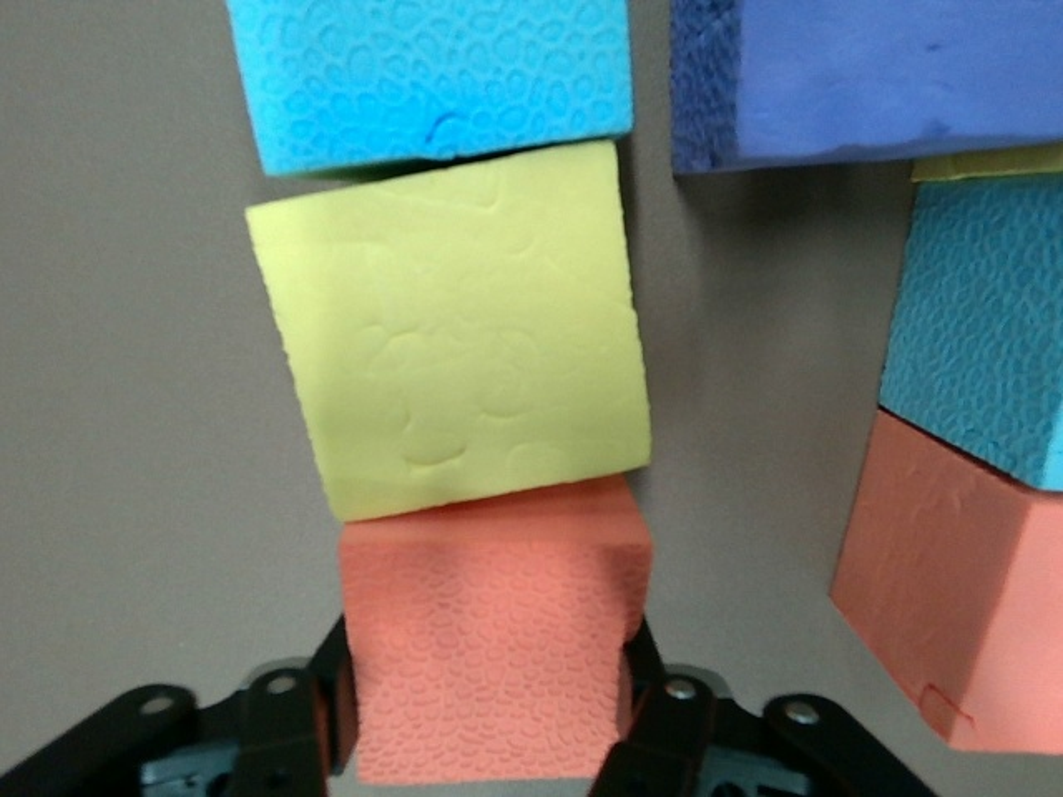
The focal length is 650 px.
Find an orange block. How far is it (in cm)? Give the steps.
Position in the image: (492, 650)
Opposite edges: (350, 649), (638, 625)
Span in the image = sqrt((638 - 350)^2 + (649 - 625)^2) = 289 px
Actual span: about 5.7 cm
Distance = focal length * actual span / span in the image = 650 * 5.7 / 289 = 12.8 cm
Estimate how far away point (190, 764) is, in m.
0.103
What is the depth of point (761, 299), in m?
0.168
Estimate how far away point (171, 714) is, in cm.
10.7
